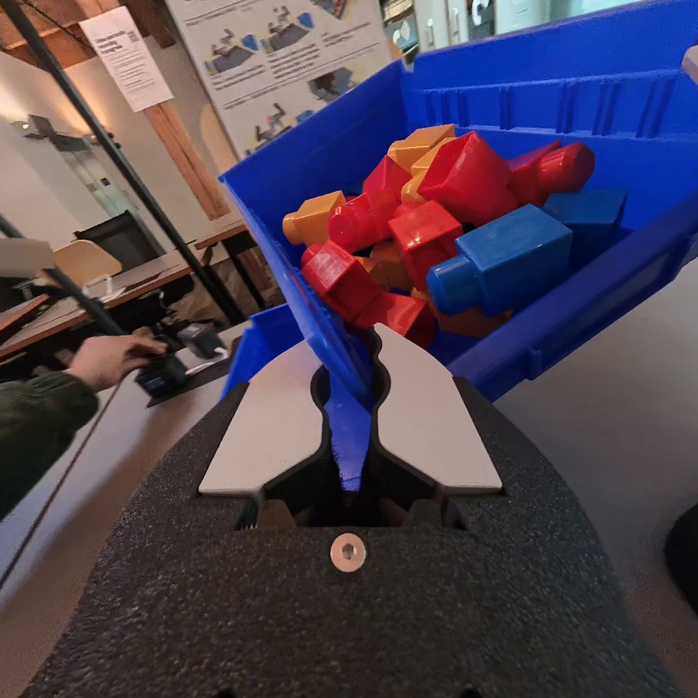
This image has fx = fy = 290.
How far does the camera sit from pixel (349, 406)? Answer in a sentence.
I'd estimate 0.37 m.
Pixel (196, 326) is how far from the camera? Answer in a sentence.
It's about 0.61 m away.
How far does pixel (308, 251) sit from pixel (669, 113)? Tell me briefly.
Roughly 0.20 m in a straight line.
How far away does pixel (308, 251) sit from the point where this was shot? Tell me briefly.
Maybe 0.21 m.
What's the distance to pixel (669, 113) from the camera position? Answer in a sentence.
It's roughly 0.14 m from the lens.
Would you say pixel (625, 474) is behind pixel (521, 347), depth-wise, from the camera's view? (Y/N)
Y
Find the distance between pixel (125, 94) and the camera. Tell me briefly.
Estimated at 1.92 m.
